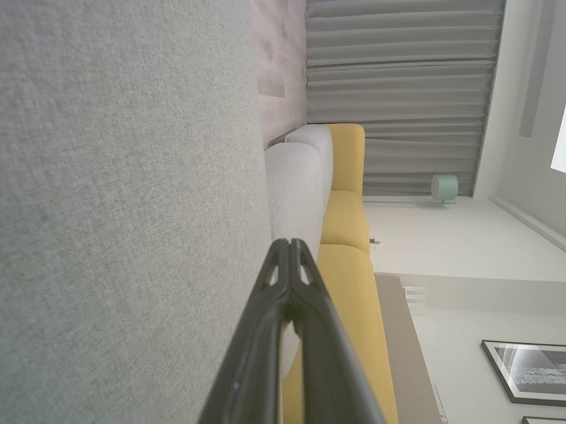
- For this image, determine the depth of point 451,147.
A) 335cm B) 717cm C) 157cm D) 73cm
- A
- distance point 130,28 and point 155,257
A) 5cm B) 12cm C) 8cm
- B
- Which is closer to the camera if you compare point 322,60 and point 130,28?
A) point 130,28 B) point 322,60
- A
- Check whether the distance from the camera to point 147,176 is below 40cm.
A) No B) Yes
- B
